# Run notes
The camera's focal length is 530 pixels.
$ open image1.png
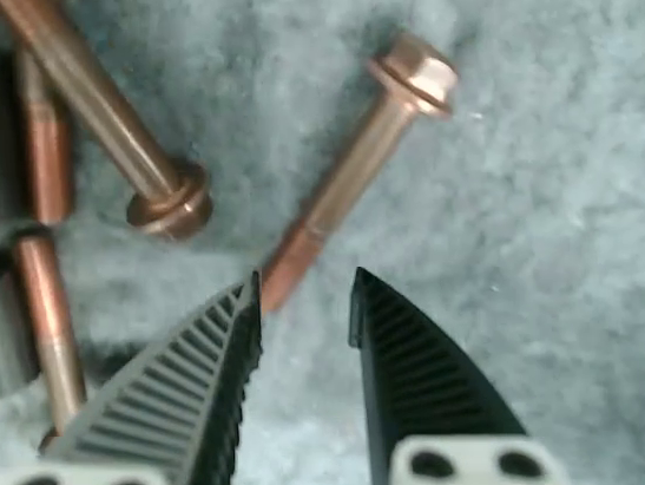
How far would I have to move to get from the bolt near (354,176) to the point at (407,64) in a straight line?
2.6 cm
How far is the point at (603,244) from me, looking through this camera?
14.5 cm
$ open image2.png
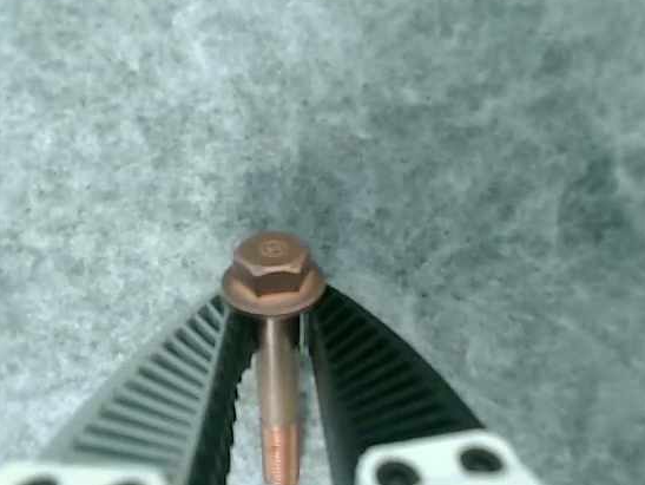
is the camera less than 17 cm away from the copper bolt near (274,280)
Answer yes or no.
Yes
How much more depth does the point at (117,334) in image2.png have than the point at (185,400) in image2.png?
4.6 cm
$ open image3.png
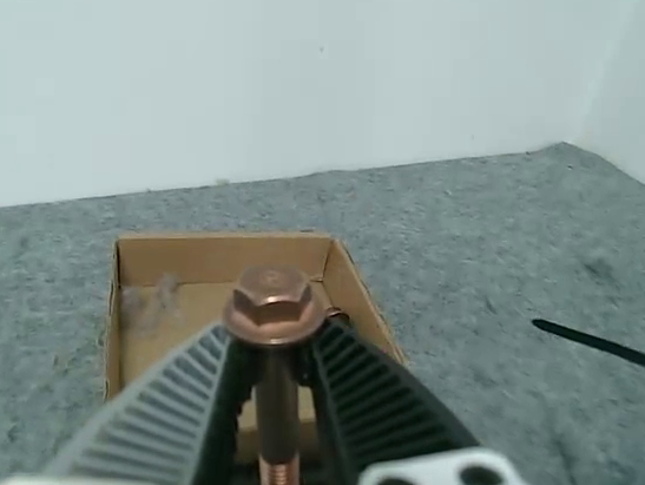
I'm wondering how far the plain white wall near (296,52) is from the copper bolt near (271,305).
45.0 cm
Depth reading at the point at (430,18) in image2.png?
11.9 cm
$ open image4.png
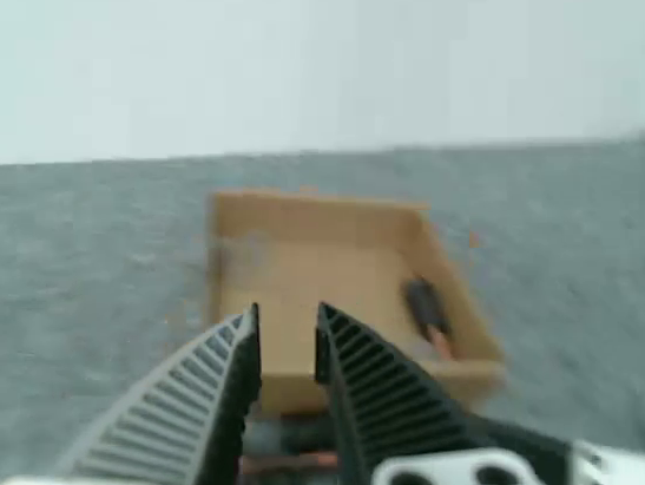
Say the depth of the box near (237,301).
36.1 cm
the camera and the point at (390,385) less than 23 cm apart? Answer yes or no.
Yes
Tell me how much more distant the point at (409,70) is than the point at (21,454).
31.6 cm
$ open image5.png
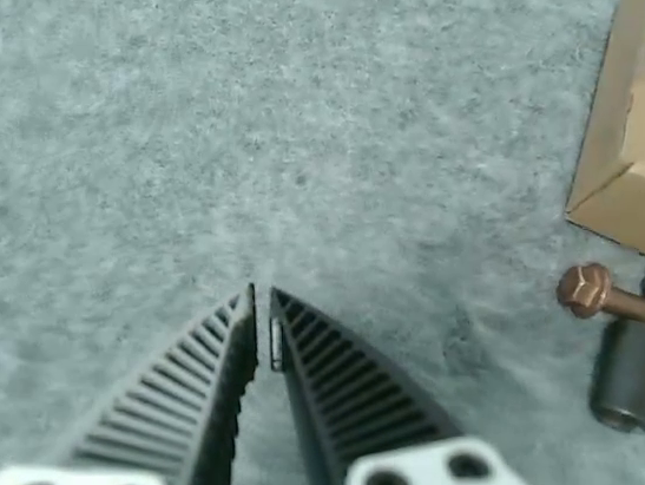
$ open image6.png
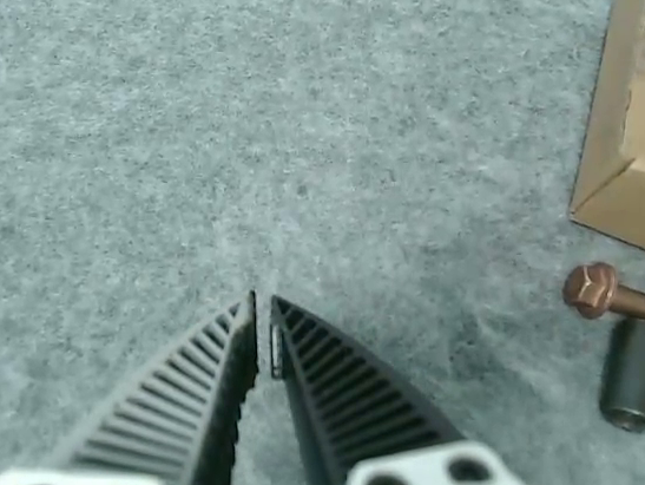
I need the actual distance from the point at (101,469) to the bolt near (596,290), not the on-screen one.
15.9 cm
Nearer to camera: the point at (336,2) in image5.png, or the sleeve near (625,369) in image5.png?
The sleeve near (625,369) in image5.png
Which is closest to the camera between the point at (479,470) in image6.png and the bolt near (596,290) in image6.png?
The point at (479,470) in image6.png
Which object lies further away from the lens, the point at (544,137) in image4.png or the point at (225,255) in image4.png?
The point at (544,137) in image4.png
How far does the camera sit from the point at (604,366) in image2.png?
13.8 cm
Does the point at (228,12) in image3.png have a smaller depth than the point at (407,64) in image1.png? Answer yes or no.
No
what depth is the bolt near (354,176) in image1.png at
11.9 cm
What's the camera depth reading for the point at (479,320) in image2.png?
13.5 cm
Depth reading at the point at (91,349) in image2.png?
13.9 cm
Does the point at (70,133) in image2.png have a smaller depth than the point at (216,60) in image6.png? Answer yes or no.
Yes
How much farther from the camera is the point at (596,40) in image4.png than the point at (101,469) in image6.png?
55.9 cm
